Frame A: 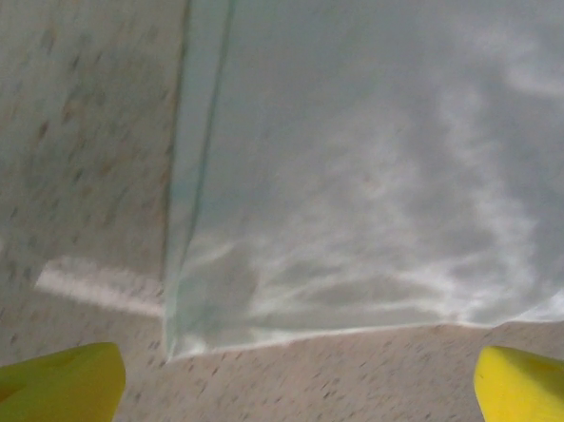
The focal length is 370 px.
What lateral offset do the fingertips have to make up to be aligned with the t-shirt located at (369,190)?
right 3.4 centimeters
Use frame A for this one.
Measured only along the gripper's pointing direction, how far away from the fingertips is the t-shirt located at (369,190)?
about 10.2 centimeters
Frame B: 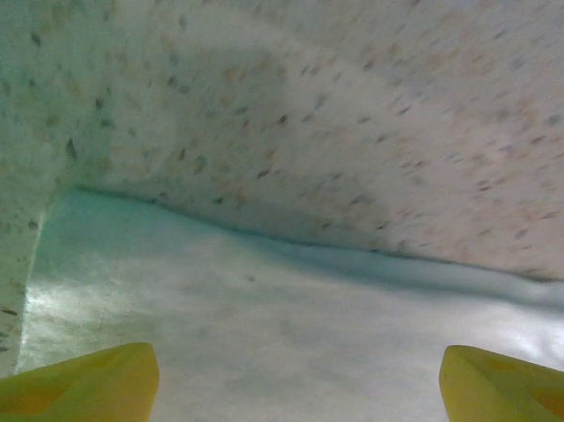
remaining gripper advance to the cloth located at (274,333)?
about 1.6 centimeters
